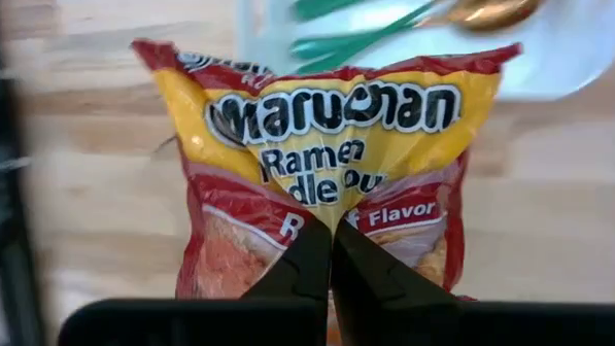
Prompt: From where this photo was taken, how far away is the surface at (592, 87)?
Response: 22.8 cm

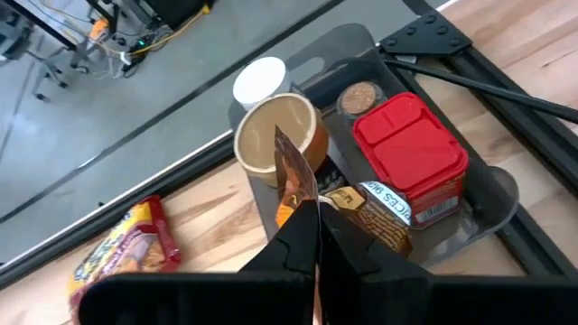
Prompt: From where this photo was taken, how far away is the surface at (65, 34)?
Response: 294.2 cm

